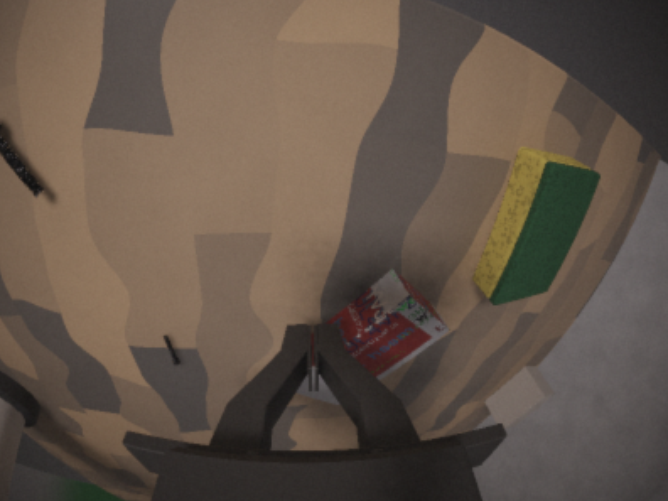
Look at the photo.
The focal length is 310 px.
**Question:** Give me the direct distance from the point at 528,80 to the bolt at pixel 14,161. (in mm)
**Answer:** It comes to 238 millimetres.

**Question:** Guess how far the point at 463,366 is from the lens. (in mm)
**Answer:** Approximately 273 millimetres.

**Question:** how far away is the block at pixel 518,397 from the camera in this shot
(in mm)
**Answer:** It's 334 millimetres away.

